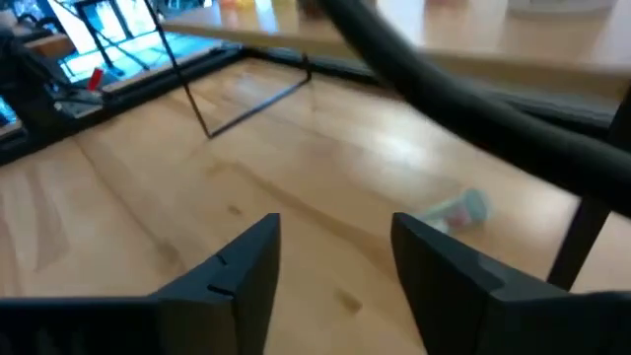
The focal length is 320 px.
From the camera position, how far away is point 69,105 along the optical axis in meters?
0.507

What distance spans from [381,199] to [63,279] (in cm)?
28.6

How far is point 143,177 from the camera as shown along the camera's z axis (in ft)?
1.245

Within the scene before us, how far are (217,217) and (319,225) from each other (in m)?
0.101

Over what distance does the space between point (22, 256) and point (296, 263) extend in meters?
0.274

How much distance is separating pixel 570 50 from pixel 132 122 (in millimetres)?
546

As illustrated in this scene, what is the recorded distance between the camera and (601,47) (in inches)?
4.99

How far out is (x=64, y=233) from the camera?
32.2cm

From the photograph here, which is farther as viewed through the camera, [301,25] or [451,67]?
[301,25]

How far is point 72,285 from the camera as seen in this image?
0.875 feet

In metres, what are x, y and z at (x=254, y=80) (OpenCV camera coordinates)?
(-0.103, -0.165, 0.561)

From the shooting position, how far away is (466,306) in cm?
6.6

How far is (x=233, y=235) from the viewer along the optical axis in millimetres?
283

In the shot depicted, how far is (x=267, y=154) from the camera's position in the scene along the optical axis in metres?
0.374

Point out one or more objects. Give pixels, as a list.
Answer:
- dark cable [463, 108]

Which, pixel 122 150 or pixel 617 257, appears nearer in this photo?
pixel 617 257

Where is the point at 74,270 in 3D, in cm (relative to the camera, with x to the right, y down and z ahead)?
(-21.2, 8.6, 28.0)

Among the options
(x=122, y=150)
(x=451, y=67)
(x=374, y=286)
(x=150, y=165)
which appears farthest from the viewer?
(x=122, y=150)
